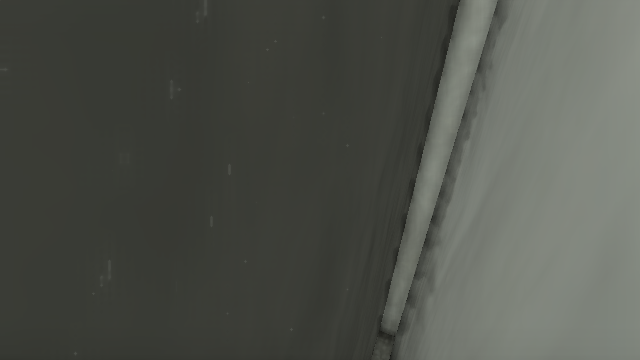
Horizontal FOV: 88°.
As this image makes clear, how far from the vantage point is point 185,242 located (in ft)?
0.298

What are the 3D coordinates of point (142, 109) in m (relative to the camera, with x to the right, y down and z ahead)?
(-0.036, -0.014, 0.067)

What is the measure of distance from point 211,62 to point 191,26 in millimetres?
10

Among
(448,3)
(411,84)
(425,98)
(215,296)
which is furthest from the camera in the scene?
(425,98)

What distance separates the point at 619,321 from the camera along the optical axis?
6.8cm

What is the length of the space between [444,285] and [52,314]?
36.8cm

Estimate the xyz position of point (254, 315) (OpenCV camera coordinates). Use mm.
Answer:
(-29, 61, 149)

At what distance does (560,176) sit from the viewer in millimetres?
121

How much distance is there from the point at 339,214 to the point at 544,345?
0.540ft

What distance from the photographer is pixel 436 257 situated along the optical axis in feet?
1.905

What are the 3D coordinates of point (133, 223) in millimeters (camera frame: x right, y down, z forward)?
(-41, 9, 73)

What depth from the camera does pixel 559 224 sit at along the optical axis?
0.111 meters

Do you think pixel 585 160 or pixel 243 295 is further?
pixel 243 295

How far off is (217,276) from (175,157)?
4.9 cm

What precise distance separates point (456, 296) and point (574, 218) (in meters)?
0.191

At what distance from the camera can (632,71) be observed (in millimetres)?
91

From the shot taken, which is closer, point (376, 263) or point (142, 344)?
point (142, 344)

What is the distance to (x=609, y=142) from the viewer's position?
0.304 ft

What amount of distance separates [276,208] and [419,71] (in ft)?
1.404

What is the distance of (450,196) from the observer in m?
0.652

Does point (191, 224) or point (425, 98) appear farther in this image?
point (425, 98)

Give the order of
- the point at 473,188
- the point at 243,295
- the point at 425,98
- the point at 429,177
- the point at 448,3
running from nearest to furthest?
the point at 243,295, the point at 473,188, the point at 448,3, the point at 425,98, the point at 429,177

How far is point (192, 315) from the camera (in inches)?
4.06
